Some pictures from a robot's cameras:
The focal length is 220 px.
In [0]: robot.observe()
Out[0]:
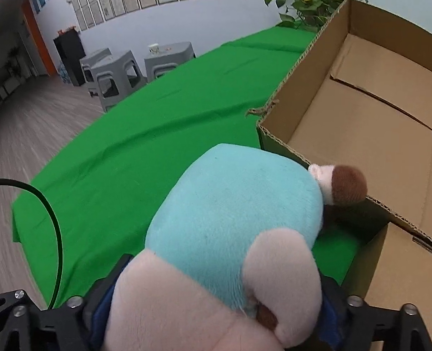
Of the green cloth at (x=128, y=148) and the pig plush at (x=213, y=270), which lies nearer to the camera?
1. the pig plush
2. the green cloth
1
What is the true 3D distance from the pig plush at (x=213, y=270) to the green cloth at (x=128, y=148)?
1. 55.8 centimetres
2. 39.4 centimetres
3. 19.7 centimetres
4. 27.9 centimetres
4
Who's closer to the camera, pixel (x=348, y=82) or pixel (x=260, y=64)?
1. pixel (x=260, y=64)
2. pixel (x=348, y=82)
2
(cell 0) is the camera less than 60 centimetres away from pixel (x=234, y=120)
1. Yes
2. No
1
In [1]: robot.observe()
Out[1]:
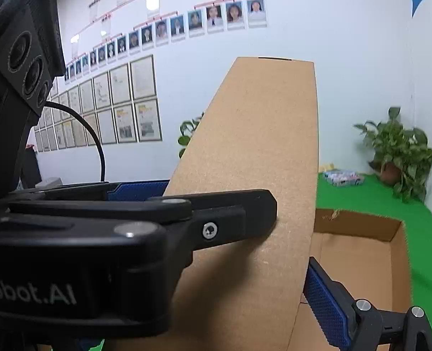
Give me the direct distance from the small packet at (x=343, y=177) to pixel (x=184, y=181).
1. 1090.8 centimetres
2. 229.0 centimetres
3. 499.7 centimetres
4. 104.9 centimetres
4
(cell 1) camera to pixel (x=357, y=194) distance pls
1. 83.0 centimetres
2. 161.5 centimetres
1
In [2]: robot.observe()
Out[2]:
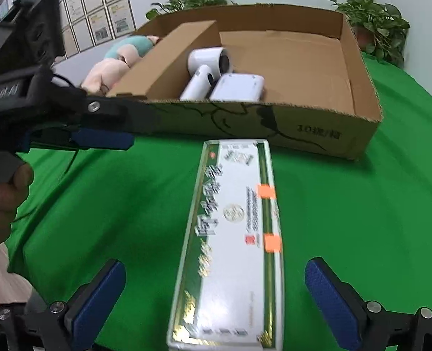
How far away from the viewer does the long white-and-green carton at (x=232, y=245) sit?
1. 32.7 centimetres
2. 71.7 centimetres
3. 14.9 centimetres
3
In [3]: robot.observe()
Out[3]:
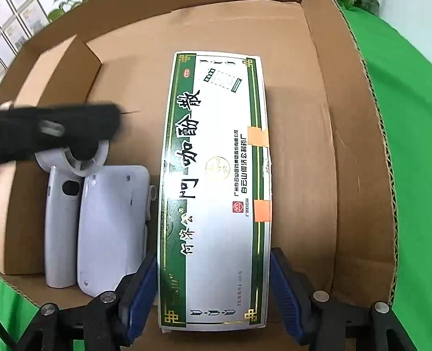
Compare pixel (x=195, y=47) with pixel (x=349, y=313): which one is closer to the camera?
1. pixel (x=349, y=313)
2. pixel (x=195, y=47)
1
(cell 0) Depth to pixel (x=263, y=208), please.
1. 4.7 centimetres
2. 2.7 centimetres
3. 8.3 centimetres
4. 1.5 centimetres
3
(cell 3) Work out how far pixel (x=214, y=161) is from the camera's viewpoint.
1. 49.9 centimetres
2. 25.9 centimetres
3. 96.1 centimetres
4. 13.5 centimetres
4
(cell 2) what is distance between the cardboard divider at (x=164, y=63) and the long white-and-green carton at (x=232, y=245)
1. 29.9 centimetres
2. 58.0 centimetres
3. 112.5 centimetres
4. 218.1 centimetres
1
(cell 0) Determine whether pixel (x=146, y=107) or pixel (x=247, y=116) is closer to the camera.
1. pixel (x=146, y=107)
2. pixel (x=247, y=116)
2
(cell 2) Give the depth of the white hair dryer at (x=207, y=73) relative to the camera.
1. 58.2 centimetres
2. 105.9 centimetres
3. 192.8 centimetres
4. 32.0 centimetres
4
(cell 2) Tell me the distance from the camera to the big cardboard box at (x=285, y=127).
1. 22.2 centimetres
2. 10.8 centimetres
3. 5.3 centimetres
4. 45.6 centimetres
1
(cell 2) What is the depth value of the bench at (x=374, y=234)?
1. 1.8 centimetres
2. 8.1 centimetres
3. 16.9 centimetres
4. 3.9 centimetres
3
